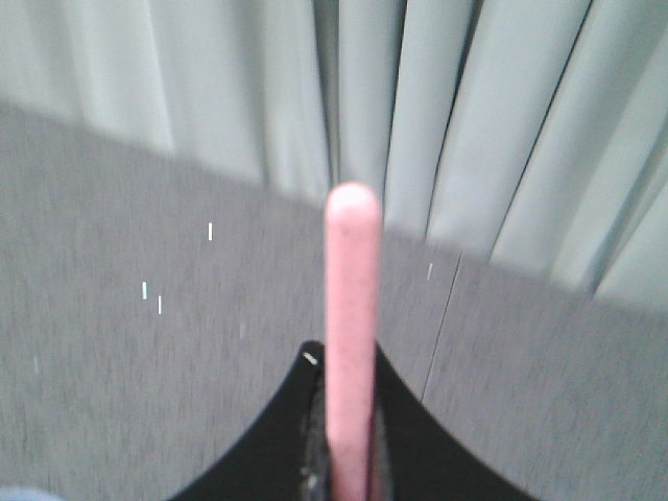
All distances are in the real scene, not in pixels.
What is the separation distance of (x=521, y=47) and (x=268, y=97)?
0.252 meters

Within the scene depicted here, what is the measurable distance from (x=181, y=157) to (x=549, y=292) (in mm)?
438

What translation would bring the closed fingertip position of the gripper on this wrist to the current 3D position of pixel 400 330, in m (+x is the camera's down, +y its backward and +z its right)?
(0.048, -0.332, 0.058)

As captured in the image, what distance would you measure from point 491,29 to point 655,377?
32.5cm

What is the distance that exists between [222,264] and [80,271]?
0.122 m

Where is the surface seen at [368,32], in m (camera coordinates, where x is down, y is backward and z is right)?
(-0.179, -0.451, 0.033)

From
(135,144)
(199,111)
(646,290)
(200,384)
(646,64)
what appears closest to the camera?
(200,384)

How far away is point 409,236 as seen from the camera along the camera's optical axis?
0.555 meters

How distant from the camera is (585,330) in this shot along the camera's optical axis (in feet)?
1.569

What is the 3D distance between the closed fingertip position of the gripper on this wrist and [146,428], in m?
0.280

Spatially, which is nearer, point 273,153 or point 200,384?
point 200,384

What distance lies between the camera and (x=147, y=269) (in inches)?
18.39

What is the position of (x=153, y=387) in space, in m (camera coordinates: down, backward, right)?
(0.107, -0.372, -0.127)

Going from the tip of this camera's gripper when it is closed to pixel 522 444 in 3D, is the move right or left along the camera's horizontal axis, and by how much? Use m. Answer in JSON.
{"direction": "right", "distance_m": 0.136}

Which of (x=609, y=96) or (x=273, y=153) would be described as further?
(x=273, y=153)

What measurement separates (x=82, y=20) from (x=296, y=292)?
386 millimetres

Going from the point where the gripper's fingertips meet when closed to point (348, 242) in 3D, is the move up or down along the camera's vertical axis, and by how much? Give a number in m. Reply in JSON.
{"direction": "up", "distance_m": 0.031}

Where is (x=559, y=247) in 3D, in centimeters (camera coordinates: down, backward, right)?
(0.9, -52.1, 23.1)

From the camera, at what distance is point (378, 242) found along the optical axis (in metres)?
0.070

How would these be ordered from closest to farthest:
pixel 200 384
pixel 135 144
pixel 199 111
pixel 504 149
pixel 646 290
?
pixel 200 384
pixel 504 149
pixel 646 290
pixel 199 111
pixel 135 144

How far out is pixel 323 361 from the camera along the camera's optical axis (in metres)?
0.098

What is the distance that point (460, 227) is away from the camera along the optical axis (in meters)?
0.534

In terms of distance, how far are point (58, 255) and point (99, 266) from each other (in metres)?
0.041

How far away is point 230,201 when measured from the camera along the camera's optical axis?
1.849 feet

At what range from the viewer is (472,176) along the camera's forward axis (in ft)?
1.634

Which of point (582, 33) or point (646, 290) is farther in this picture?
point (646, 290)

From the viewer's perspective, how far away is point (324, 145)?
52.7cm
